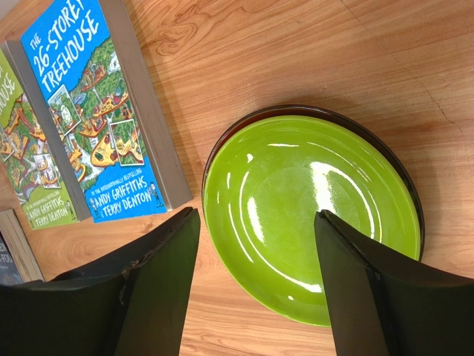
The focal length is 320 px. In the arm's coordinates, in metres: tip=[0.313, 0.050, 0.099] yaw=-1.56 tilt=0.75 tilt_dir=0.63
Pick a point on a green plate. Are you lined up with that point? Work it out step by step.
Green plate: pixel (294, 167)
Spot straight below the gripper: (307, 175)
Offset right in the image ≈ -0.009 m
Offset up in the image ≈ 0.004 m
Image right, in the arm's axes = (cos(yaw), sin(yaw)) = (cos(-1.56), sin(-1.56)) = (0.011, -1.000)
Image up, in the arm's axes = (-sin(yaw), cos(yaw)) = (1.000, 0.011)
Move = offset right × image right + offset up × image up = -0.009 × (0.011, -1.000) + 0.004 × (1.000, 0.011) = (0.004, 0.009) m
Target = tip + move = (0.313, 0.050) + (0.004, 0.009) = (0.317, 0.059) m
Length of the move = √(0.004² + 0.009²) = 0.010 m
Lined up (within 0.02 m)? 0.010 < 0.02, so yes
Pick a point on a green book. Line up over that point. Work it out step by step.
Green book: pixel (9, 117)
Spot straight below the gripper: (307, 175)
Offset right in the image ≈ -0.350 m
Offset up in the image ≈ 0.024 m
Image right, in the arm's axes = (cos(yaw), sin(yaw)) = (cos(-1.56), sin(-1.56)) = (0.011, -1.000)
Image up, in the arm's axes = (-sin(yaw), cos(yaw)) = (1.000, 0.011)
Move = offset right × image right + offset up × image up = -0.350 × (0.011, -1.000) + 0.024 × (1.000, 0.011) = (0.020, 0.350) m
Target = tip + move = (0.313, 0.050) + (0.020, 0.350) = (0.333, 0.400) m
Length of the move = √(0.020² + 0.350²) = 0.351 m
Lined up before the move (within 0.02 m)? 0.351 ≥ 0.02, so no
